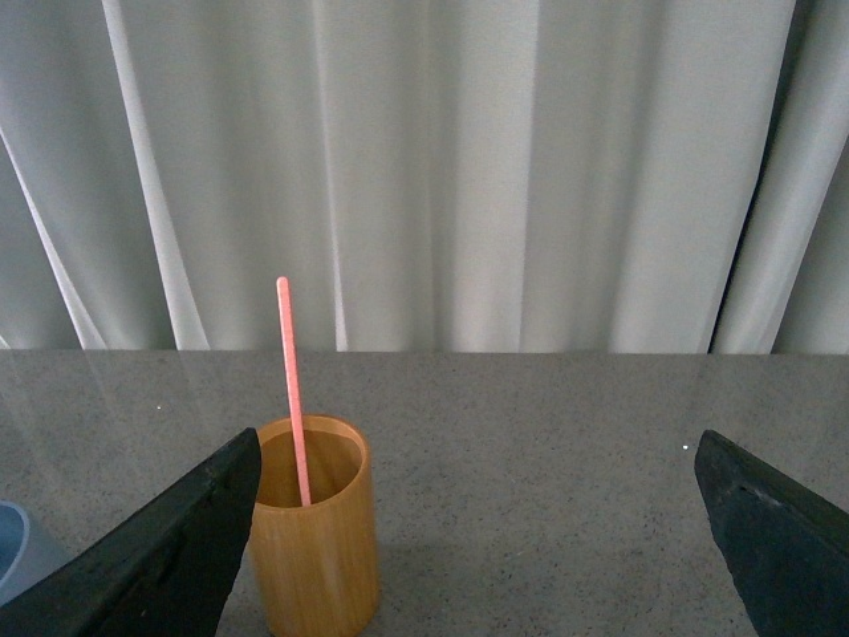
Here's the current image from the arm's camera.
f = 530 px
- does the blue cup fall within 7 inches of gripper tips
- no
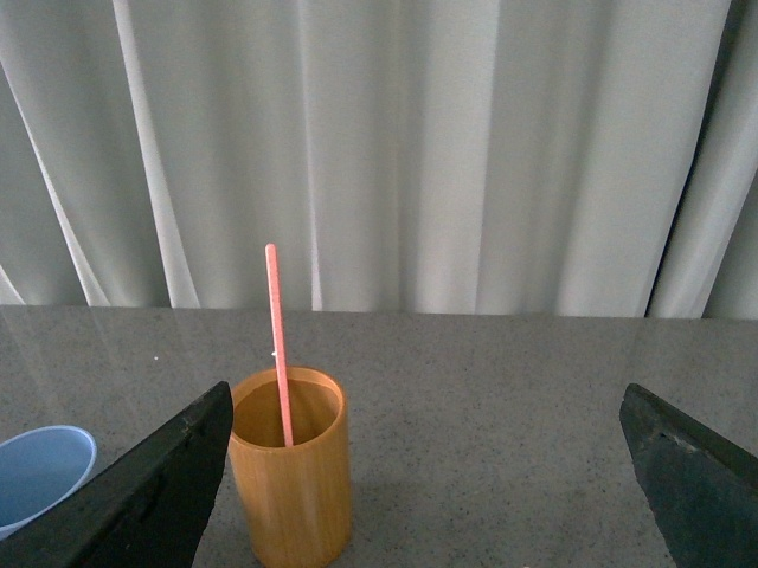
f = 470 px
- does the blue cup fall within 5.6 inches of gripper tips
- no
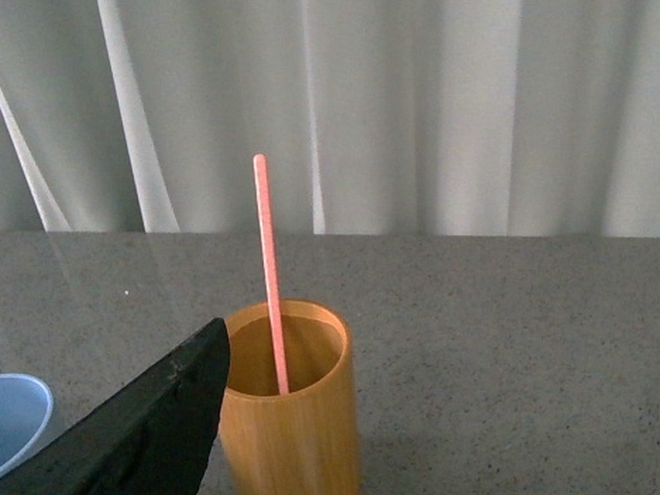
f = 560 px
- does the blue cup fall within 30 inches of gripper tips
- yes
